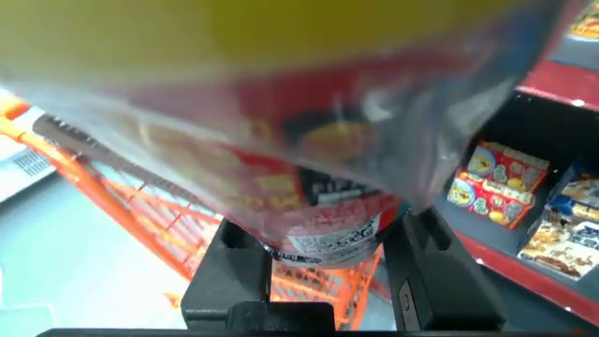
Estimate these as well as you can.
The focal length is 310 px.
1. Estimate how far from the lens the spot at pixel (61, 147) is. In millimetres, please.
438 mm
